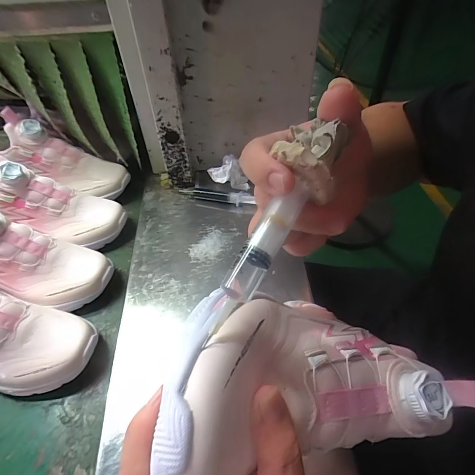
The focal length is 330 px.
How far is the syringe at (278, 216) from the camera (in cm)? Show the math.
Edge pixels: (291, 127), (217, 329)
Physical span ≈ 10.6 cm
Apparent span = √((291 − 217)² + (329 − 127)²) = 215 px
Distance = focal length × physical span / apparent span = 330 × 10.6 / 215 = 16.3 cm
